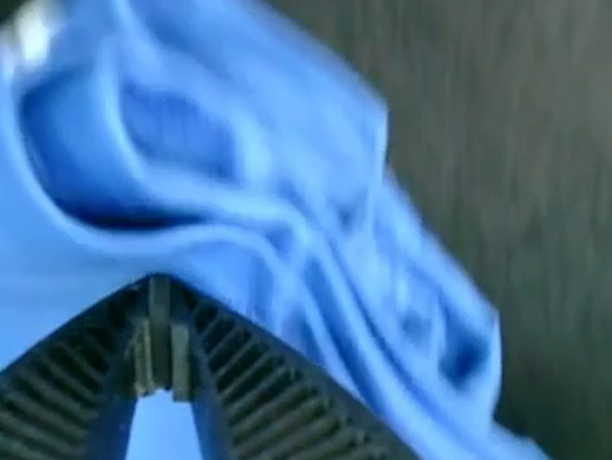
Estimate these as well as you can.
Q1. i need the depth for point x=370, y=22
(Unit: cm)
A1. Estimated at 14.6cm.

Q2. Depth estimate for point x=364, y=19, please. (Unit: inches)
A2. About 5.7in from the camera.

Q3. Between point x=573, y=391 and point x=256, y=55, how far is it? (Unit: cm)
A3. My estimate is 9.3cm.

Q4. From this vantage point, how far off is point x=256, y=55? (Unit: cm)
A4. That's 13.0cm.

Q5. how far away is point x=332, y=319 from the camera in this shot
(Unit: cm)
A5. About 14.1cm from the camera.

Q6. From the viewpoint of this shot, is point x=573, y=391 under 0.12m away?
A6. No.

